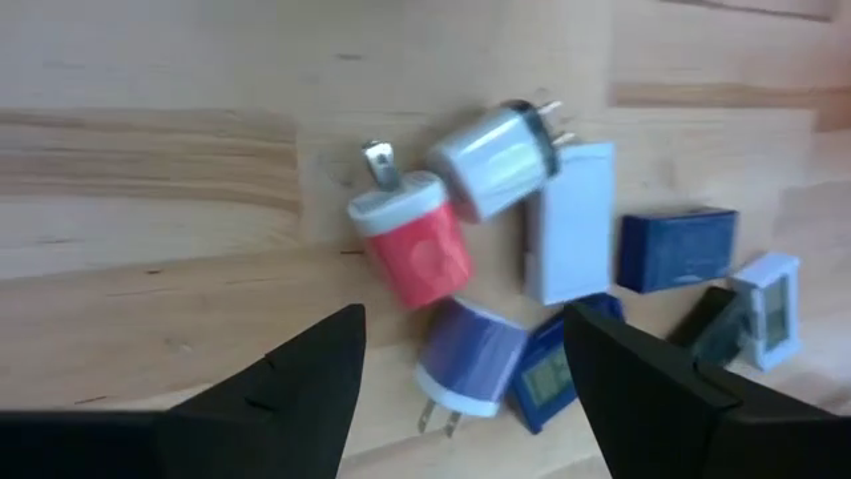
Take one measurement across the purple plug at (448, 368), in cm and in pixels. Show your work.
Real span ≈ 3.3 cm
Edge pixels: (418, 355), (502, 392)
Apparent span = sqrt((502 - 418)^2 + (392 - 355)^2) = 92 px
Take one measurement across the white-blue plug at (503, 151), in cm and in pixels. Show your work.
Real span ≈ 2.8 cm
Edge pixels: (483, 117), (529, 194)
Apparent span = sqrt((529 - 483)^2 + (194 - 117)^2) = 90 px
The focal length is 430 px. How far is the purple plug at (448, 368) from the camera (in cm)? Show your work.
Distance from the camera = focal length * real span / apparent span = 430 * 3.3 / 92 = 15.4 cm
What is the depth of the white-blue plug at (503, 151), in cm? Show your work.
Distance from the camera = focal length * real span / apparent span = 430 * 2.8 / 90 = 13.4 cm
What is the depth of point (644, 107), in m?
0.188
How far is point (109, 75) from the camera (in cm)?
11.3
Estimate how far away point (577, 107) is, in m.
0.174
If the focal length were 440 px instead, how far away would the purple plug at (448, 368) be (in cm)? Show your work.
Distance from the camera = focal length * real span / apparent span = 440 * 3.3 / 92 = 15.8 cm
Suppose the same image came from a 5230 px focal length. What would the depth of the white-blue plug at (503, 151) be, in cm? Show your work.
Distance from the camera = focal length * real span / apparent span = 5230 * 2.8 / 90 = 162.7 cm
